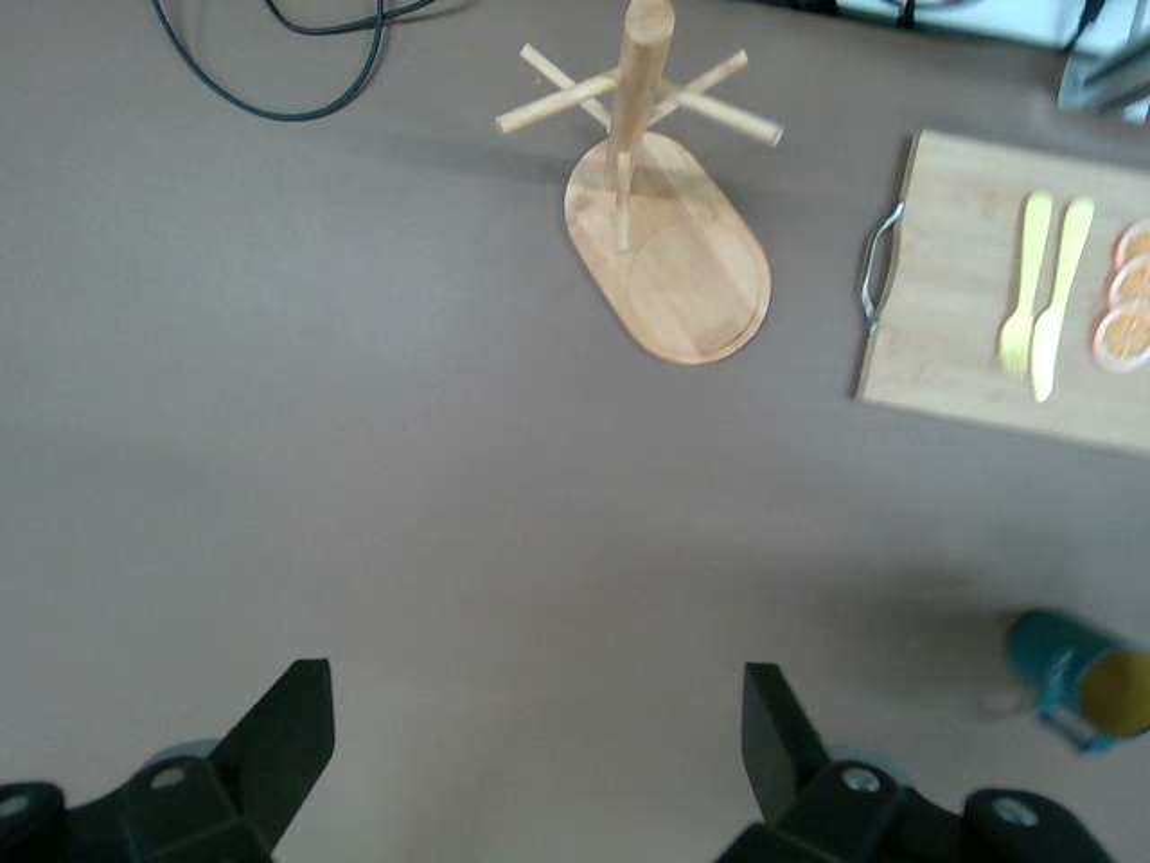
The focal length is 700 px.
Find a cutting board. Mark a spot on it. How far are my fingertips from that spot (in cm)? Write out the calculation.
Where the fingertips would meet: at (537, 702), depth ≈ 16.4 cm
Cutting board: at (953, 283), depth ≈ 61.8 cm
Ahead = object depth − fingertip depth = 61.8 − 16.4 = 45.4 cm
Right of the fingertips ≈ 34.3 cm
Down from the fingertips ≈ -20.2 cm
Total distance = √(ahead² + right² + down²) = √(45.4² + 34.3² + (-20.2)²) = 60.4 cm
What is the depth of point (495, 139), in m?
0.62
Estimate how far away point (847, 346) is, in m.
0.64
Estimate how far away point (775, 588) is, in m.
0.66
